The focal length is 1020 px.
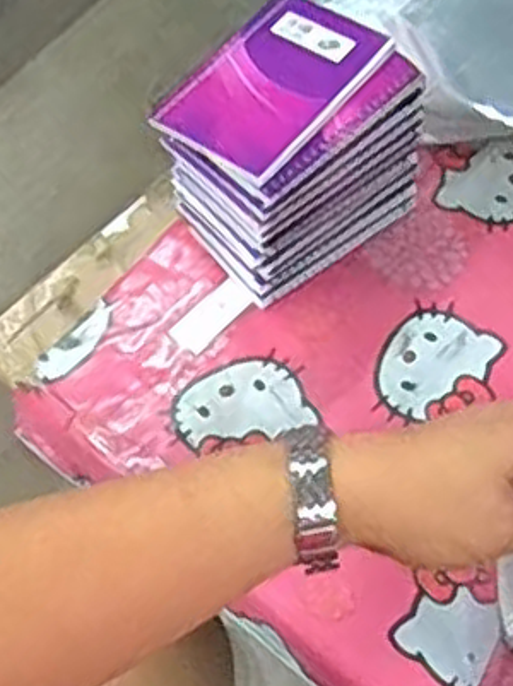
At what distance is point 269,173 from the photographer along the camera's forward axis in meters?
0.57

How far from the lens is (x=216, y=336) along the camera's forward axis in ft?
2.13

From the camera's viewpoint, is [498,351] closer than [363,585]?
No

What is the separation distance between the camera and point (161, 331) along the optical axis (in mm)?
655

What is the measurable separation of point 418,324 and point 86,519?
318 millimetres

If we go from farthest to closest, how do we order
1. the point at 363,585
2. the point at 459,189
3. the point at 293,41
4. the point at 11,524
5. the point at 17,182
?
the point at 17,182 > the point at 459,189 > the point at 293,41 > the point at 363,585 > the point at 11,524

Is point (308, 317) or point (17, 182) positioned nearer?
point (308, 317)

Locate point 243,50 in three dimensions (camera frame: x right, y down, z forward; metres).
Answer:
(-0.007, -0.175, 0.623)

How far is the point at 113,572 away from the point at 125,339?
0.29 metres

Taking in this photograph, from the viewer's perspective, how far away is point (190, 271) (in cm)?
67.1

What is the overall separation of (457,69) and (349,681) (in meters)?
0.37

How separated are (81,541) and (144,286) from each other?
1.032 ft

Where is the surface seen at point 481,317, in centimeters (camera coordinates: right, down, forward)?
(14.3, -1.6, 63.9)

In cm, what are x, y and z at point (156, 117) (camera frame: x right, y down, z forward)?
(-5.6, -12.8, 59.2)

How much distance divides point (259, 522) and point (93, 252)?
343 millimetres

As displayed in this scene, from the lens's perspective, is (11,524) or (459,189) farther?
(459,189)

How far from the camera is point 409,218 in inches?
26.69

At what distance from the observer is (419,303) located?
0.65 metres

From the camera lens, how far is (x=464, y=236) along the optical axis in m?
0.67

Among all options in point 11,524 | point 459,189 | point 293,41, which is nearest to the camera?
point 11,524

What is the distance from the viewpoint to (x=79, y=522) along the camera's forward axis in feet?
1.24

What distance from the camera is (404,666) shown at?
0.54 m

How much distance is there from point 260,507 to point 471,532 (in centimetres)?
8.1
